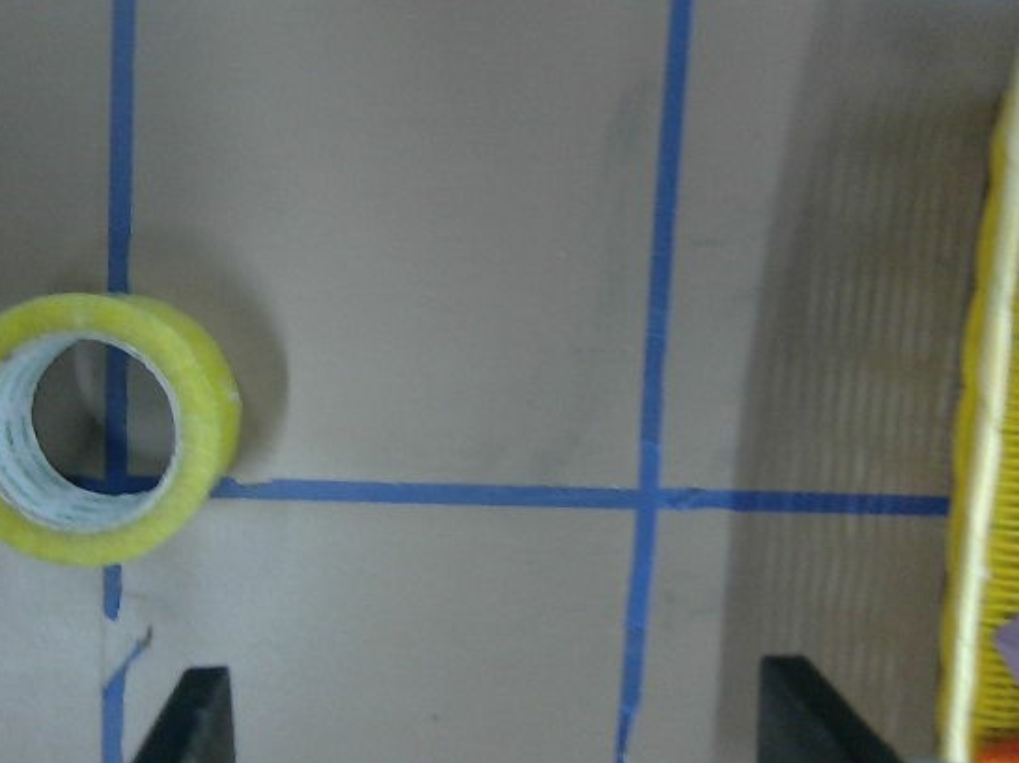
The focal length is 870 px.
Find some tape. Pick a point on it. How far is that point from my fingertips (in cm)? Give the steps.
Where the fingertips would meet: pixel (490, 682), depth ≈ 16.0 cm
Tape: pixel (51, 517), depth ≈ 34.9 cm
Ahead = object depth − fingertip depth = 34.9 − 16.0 = 18.9 cm
Right of the fingertips ≈ -16.2 cm
Down from the fingertips ≈ 0.1 cm
Total distance = √(ahead² + right² + down²) = √(18.9² + (-16.2)² + 0.1²) = 24.9 cm
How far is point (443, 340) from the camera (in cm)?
38.8
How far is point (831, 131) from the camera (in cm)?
38.2
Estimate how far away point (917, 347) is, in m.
0.39
